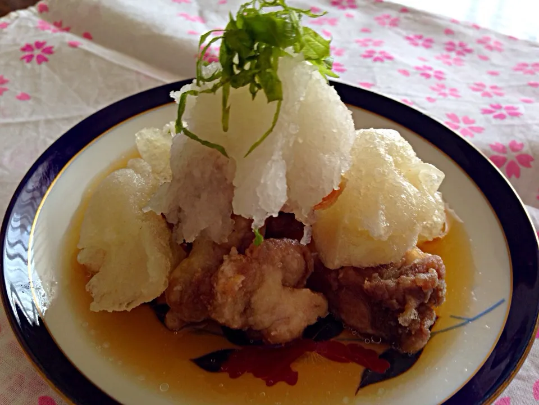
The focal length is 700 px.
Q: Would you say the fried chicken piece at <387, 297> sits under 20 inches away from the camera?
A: Yes.
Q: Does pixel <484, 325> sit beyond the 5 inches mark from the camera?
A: Yes.
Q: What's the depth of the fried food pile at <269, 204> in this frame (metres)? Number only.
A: 0.266
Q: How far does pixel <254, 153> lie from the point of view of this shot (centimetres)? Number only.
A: 26.7
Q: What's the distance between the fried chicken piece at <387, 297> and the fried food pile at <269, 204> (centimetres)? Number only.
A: 6.2
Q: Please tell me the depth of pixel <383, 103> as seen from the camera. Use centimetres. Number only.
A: 37.2
